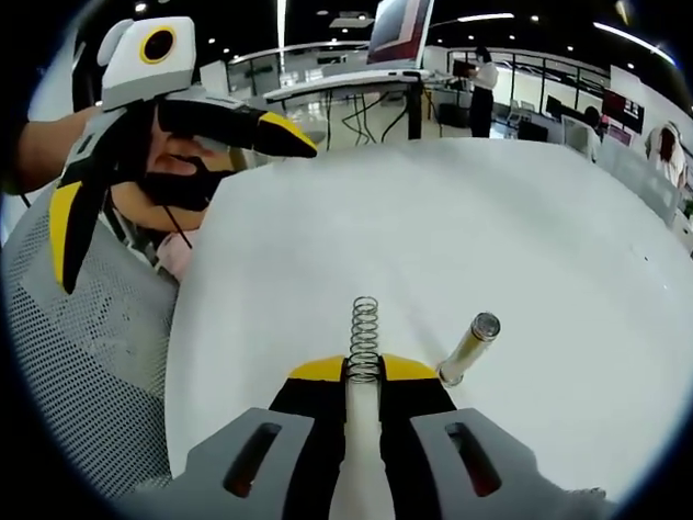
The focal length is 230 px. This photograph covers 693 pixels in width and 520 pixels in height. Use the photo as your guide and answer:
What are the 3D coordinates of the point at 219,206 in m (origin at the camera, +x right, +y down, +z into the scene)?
(-0.184, -0.076, 0.295)

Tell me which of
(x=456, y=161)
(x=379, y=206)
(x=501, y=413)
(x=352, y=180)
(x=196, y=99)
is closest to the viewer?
(x=501, y=413)

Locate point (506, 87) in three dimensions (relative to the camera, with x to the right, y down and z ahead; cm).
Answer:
(349.2, -381.9, 311.3)

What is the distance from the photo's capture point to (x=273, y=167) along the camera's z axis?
15.23 inches

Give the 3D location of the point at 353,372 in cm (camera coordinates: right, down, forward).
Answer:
(0.3, 6.1, 11.5)

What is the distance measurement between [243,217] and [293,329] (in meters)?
0.175

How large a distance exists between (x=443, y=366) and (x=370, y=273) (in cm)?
9.0

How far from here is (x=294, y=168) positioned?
367mm

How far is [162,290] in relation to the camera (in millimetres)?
166

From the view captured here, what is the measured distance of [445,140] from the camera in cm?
43.8

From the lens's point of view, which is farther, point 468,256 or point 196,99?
point 468,256

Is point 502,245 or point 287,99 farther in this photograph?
point 287,99

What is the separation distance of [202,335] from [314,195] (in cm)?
20.3

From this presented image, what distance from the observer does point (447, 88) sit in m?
3.458

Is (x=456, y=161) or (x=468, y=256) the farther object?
(x=456, y=161)

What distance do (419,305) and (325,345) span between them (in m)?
0.067

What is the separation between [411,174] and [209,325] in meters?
0.301

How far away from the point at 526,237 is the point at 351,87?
319mm

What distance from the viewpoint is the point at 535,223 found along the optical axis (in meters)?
0.202

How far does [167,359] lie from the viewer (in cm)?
12.7

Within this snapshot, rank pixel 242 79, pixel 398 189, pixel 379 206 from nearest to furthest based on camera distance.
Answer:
pixel 379 206 → pixel 398 189 → pixel 242 79

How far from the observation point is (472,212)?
0.738ft

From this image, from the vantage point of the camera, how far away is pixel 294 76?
371.5 centimetres
